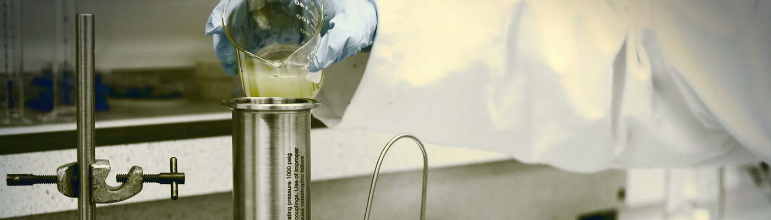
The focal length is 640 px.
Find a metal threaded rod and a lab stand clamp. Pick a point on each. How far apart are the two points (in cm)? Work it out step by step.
Metal threaded rod: at (156, 177), depth ≈ 49.4 cm
Lab stand clamp: at (99, 181), depth ≈ 46.9 cm
Difference across the image ≈ 3.3 cm
Depth difference = 49.4 − 46.9 = 2.5 cm
Straight-line distance = √(difference across the image² + depth difference²) = √(3.3² + 2.5²) = 4.1 cm
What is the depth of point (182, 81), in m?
0.716
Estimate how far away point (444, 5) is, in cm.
67.4
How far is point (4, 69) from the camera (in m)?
0.626
